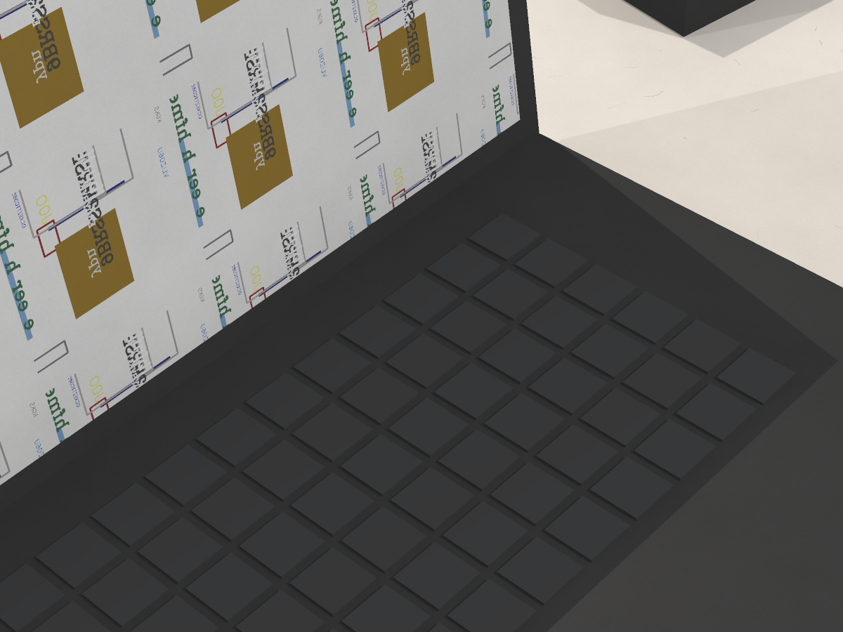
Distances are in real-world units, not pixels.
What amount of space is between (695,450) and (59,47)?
0.659 ft

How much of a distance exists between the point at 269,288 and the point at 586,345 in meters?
0.095

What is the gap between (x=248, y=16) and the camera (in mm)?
517

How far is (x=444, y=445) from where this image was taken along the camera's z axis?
1.731ft

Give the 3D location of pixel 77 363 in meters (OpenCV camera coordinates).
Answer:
(-0.093, 0.013, 0.517)

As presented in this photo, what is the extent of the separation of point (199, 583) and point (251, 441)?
2.04 inches

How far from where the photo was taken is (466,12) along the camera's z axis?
0.584 metres

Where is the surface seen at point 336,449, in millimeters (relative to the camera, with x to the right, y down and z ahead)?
(-24, 37, 527)

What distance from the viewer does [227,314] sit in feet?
1.817

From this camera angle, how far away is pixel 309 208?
1.849ft

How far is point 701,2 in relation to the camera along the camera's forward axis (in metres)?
0.685

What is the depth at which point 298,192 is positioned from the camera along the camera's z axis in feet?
1.828

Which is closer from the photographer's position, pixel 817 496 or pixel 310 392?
pixel 817 496

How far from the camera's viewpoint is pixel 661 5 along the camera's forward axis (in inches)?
27.25

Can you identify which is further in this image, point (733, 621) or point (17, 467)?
point (17, 467)

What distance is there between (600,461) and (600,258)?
0.086 meters

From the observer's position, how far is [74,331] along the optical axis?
51.2 centimetres

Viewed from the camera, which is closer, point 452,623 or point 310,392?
point 452,623

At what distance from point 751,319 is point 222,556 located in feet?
0.566

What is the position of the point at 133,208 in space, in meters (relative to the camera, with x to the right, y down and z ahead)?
(-0.077, -0.029, 0.511)

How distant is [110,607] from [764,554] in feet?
0.556
